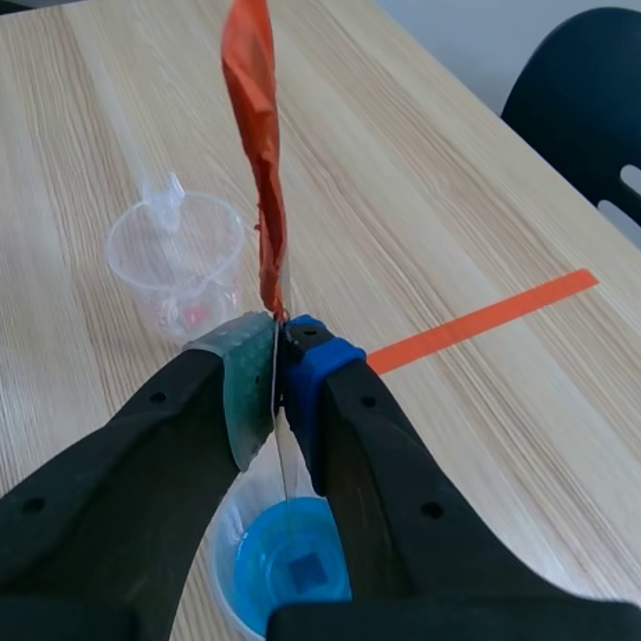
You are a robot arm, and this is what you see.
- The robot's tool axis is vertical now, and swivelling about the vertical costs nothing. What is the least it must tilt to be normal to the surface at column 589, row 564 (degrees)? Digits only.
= 0
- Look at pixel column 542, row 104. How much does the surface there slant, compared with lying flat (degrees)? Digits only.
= 77
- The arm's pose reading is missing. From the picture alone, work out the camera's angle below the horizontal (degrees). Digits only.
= 56
